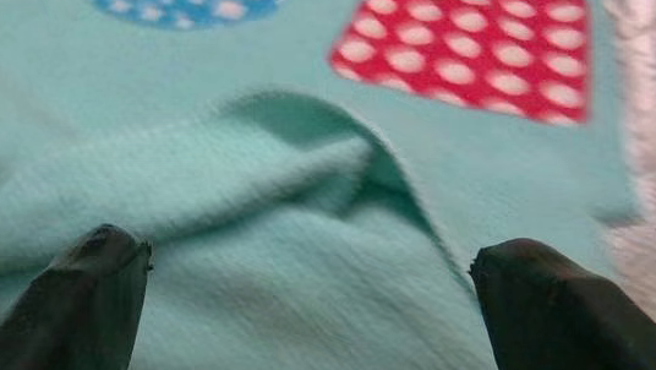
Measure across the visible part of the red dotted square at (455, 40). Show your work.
Real size: about 13.3 cm
Edge pixels: (351, 23), (588, 62)
Size in pixels = sqrt((588 - 351)^2 + (62 - 23)^2) = 240 px
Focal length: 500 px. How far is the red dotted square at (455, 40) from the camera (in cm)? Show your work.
Depth = focal length * real size / size in pixels = 500 * 13.3 / 240 = 27.7 cm
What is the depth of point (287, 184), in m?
0.158
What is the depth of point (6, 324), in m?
0.063
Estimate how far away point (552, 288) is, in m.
0.075
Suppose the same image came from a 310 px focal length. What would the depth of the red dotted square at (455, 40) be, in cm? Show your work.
Depth = focal length * real size / size in pixels = 310 * 13.3 / 240 = 17.2 cm
